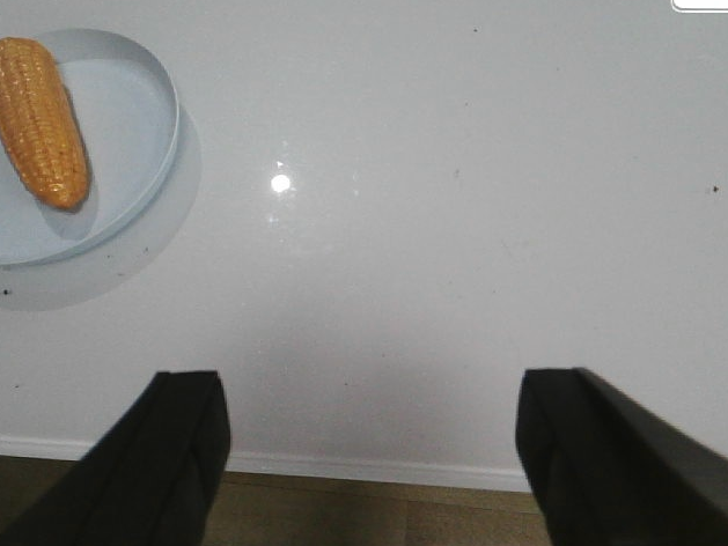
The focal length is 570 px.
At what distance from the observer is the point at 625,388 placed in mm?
305

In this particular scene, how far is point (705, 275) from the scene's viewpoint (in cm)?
32.5

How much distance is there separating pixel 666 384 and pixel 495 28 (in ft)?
0.860

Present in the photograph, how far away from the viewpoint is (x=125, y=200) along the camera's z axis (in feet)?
1.225

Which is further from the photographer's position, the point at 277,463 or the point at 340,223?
the point at 340,223

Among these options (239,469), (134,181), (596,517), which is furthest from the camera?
(134,181)

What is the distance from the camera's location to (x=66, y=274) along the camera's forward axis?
356 millimetres

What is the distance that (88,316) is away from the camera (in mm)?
343

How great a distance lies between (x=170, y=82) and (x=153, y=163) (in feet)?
0.197

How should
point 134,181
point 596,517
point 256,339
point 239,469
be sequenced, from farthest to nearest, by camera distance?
point 134,181 > point 256,339 > point 239,469 > point 596,517

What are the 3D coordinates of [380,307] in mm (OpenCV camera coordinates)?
(9, 20, 332)

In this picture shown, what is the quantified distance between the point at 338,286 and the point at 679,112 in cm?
24.6

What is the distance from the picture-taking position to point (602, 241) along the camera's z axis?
1.108ft

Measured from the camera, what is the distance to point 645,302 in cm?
32.2

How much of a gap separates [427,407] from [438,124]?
0.609 ft

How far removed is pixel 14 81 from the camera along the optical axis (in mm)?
364

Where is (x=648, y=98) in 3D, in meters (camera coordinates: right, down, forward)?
(0.185, -0.113, 0.374)

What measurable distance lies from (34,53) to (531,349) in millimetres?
371

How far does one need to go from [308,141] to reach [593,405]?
12.43 inches

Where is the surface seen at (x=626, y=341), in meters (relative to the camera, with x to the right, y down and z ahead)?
(0.143, 0.037, 0.314)

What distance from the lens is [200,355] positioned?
329 millimetres

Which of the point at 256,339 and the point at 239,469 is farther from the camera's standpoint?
the point at 256,339

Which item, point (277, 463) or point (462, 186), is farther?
point (462, 186)
